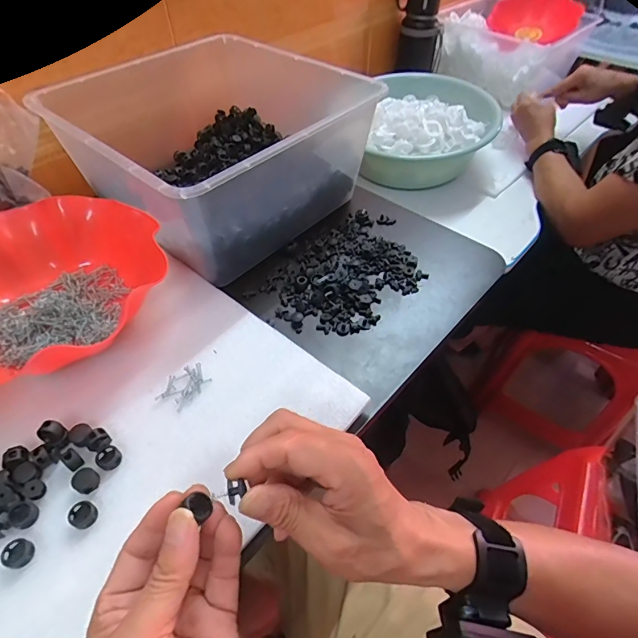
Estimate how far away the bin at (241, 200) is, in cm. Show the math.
Endpoints: (24, 98), (382, 96)
True span ≈ 43.9 cm
Span in pixels = √((382 - 24)² + (98 - 96)²) = 358 px
Focal length ≈ 420 px
Depth = focal length · true span / span in pixels = 420 · 43.9 / 358 = 51.5 cm
